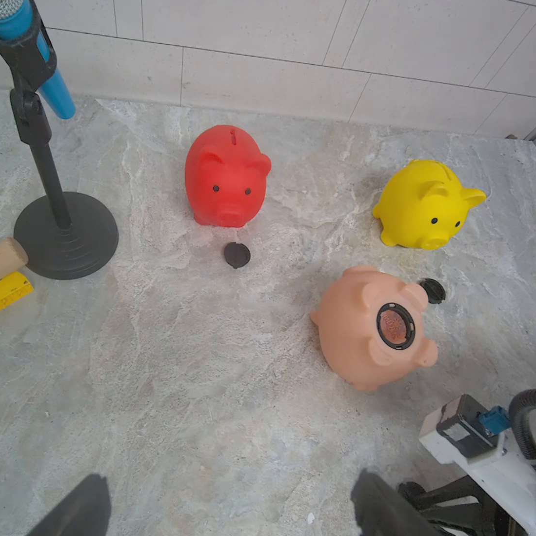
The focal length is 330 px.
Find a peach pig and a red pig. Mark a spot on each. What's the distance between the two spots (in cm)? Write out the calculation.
Peach pig: at (363, 335), depth: about 31.6 cm
Red pig: at (225, 177), depth: about 36.4 cm
Offset across the image: about 20.9 cm
Depth offset = 36.4 - 31.6 = 4.8 cm
Total distance = sqrt(offset across the image^2 + depth offset^2) = sqrt(20.9^2 + 4.8^2) = 21.4 cm
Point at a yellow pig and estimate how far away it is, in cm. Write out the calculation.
Position in the image: (424, 206)
Edges: (390, 180), (455, 235)
Apparent size = sqrt((455 - 390)^2 + (235 - 180)^2) = 85 px
Actual size: about 11.0 cm
Distance = focal length * actual size / apparent size = 330 * 11.0 / 85 = 42.7 cm
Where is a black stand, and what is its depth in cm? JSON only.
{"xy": [63, 233], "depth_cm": 36.6}
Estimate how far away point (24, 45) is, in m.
0.222
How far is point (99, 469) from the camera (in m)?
0.290
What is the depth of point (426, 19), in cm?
51.2
